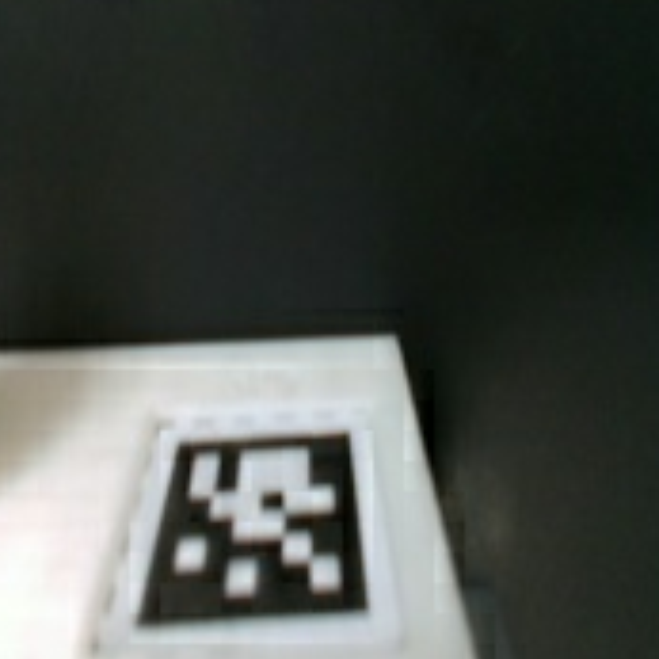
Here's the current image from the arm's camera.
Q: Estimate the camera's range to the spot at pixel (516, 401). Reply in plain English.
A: Estimated at 9.0 cm.
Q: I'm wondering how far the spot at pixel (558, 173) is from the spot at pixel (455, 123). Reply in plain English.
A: I get 1.5 cm.
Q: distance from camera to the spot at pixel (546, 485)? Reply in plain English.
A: About 9.3 cm from the camera.
